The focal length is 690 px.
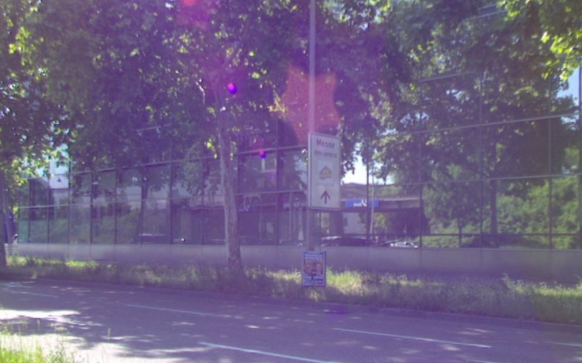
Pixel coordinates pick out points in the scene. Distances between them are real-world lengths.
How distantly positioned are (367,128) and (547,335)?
951 centimetres

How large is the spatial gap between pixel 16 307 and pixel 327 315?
6.90 metres

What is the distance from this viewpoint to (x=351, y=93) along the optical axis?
804 inches

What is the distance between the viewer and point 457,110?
113ft

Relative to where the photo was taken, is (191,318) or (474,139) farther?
(474,139)

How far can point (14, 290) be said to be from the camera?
69.9ft

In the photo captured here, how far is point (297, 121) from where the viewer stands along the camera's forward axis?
66.6ft

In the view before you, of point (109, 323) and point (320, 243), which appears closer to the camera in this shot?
point (109, 323)

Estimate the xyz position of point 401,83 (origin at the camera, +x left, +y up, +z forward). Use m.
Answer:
(-3.30, 2.82, 20.61)

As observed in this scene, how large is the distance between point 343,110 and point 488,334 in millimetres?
10308

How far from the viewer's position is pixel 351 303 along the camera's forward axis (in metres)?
15.6

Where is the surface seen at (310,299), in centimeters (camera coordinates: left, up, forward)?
(-46, -274, 1637)

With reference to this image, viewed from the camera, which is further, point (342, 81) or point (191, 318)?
point (342, 81)

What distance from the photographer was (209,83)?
2099 centimetres

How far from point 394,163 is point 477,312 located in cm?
2345

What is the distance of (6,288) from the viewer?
22.1m

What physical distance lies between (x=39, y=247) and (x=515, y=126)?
31975 millimetres

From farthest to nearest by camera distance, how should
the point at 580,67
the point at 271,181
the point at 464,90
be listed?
the point at 271,181 > the point at 464,90 > the point at 580,67

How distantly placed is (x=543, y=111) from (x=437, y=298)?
609 inches

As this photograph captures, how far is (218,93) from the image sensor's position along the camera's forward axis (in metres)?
21.0

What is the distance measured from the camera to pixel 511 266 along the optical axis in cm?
2410

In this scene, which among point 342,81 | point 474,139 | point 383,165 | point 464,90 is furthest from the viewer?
point 383,165

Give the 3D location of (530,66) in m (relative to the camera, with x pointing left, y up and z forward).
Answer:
(-4.54, 2.10, 13.19)
